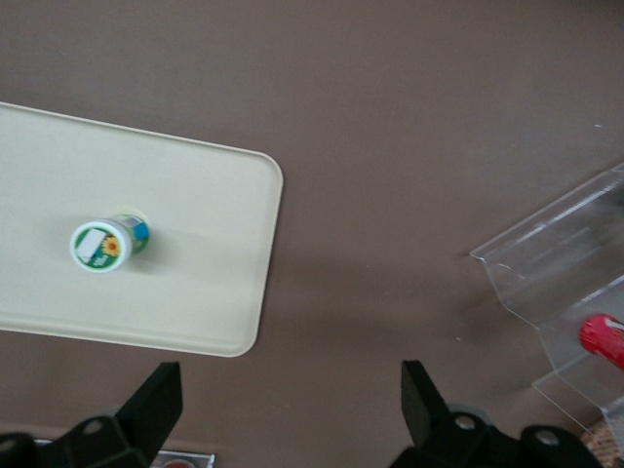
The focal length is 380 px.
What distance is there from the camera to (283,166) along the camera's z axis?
0.47m

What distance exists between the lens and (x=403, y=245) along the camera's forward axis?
0.51 meters

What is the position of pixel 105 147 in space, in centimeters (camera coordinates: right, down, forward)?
(-25.0, -10.3, 44.2)

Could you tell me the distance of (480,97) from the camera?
1.585ft

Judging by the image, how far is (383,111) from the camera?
18.60 inches

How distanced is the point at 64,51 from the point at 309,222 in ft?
1.12

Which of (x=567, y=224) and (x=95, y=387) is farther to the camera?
(x=567, y=224)

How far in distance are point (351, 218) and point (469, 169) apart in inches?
6.74

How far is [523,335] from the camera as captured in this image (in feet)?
1.80

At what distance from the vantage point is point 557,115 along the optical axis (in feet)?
1.64

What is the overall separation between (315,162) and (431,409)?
395mm

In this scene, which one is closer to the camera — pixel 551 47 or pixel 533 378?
pixel 551 47

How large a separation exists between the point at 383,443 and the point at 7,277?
1.809 ft

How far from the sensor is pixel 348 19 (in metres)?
0.45

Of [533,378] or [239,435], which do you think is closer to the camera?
[239,435]

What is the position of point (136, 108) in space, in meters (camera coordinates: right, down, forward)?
(-0.213, -0.148, 0.439)

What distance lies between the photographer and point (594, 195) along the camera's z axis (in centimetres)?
52.4
